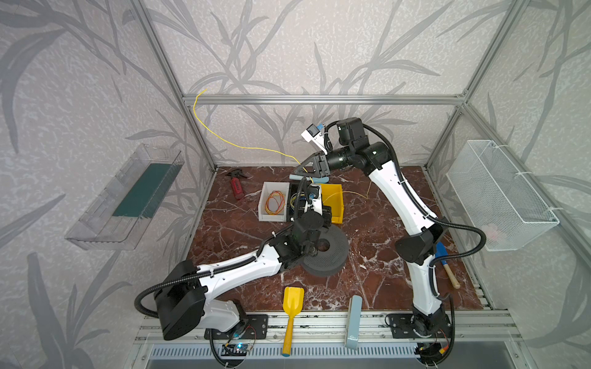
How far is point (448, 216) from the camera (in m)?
1.09
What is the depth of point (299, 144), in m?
1.18
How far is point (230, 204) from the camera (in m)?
1.08
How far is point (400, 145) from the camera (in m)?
1.20
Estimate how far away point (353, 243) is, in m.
0.95
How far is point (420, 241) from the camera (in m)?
0.50
